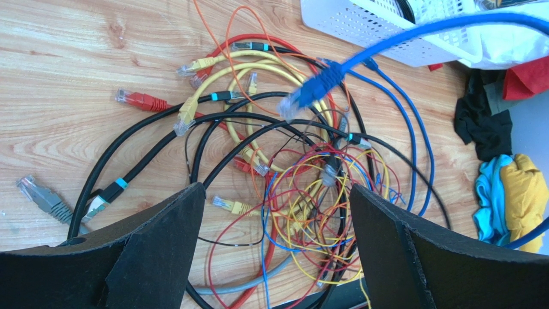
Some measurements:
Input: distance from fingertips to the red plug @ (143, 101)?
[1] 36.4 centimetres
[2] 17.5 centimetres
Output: 2
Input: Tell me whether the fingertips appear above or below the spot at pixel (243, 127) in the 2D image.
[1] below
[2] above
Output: 1
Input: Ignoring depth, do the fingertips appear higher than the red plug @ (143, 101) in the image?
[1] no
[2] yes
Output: 1
